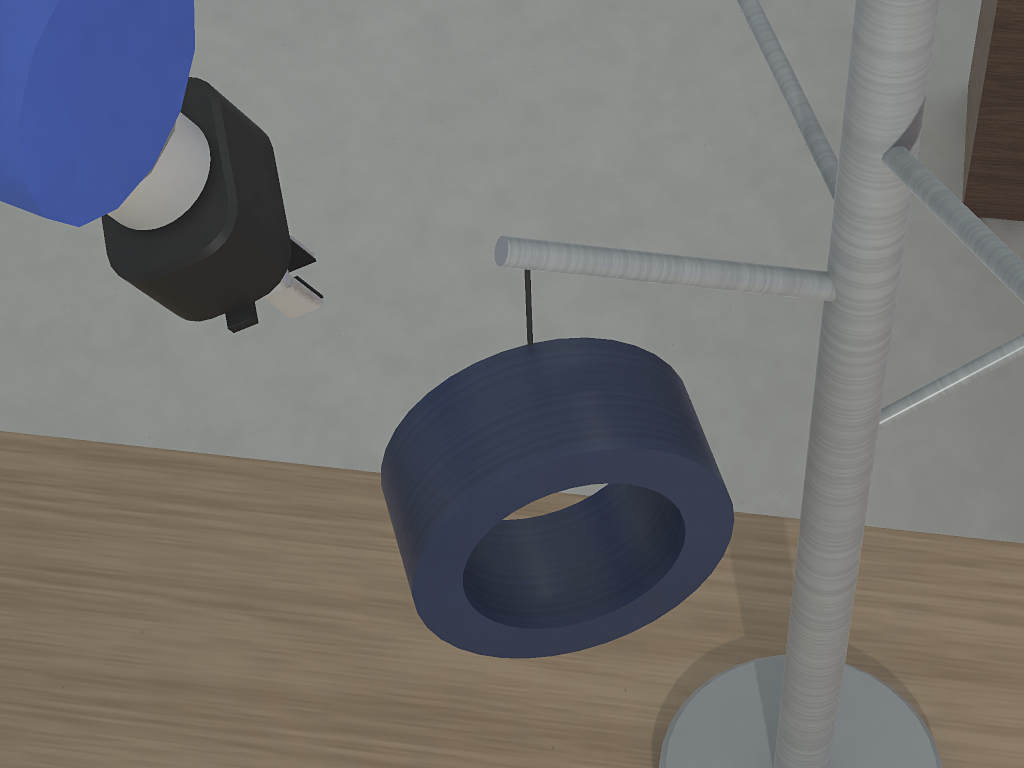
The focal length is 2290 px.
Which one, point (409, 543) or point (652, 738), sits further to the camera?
point (652, 738)

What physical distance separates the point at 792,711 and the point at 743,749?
2.63 inches

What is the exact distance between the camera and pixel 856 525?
84.7 cm

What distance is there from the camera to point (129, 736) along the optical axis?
103.7 centimetres

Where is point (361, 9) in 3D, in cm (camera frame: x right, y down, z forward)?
(-18.0, -44.9, 274.4)

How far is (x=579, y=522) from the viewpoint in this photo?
2.644 ft

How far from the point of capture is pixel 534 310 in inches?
95.28

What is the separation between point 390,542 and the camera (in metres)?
1.103

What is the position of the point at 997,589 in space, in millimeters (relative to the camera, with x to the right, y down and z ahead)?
(228, 96, 1074)

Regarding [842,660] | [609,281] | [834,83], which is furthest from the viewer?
[834,83]

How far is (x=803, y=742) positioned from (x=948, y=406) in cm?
140.2

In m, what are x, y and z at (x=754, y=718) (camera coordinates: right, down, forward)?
(0.108, 0.149, 1.016)

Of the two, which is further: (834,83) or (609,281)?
(834,83)

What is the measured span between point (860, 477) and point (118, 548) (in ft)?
1.396

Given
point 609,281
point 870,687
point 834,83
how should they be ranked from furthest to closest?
1. point 834,83
2. point 609,281
3. point 870,687

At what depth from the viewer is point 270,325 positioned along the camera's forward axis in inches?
95.21

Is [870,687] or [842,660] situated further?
[870,687]

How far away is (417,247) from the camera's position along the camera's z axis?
248.5 centimetres

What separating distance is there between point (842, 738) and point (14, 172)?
18.06 inches

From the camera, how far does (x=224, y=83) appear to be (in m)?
2.666

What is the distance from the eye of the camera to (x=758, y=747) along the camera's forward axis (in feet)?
3.302

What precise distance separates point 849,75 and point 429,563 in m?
0.202

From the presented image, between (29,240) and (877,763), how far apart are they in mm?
1692
